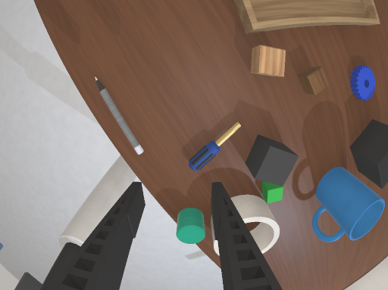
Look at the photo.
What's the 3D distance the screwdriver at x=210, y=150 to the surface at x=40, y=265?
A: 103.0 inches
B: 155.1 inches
A: 103.0 inches
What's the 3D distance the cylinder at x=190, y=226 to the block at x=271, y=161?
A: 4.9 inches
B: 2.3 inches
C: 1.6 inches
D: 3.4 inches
A: 4.9 inches
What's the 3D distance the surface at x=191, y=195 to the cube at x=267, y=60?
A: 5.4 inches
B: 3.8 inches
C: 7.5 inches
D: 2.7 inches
C: 7.5 inches
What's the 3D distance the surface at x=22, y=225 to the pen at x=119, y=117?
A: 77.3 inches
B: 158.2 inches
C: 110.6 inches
A: 77.3 inches
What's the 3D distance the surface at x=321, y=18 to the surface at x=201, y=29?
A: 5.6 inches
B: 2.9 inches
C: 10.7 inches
A: 5.6 inches
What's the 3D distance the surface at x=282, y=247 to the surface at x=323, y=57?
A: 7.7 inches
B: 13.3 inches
B: 13.3 inches
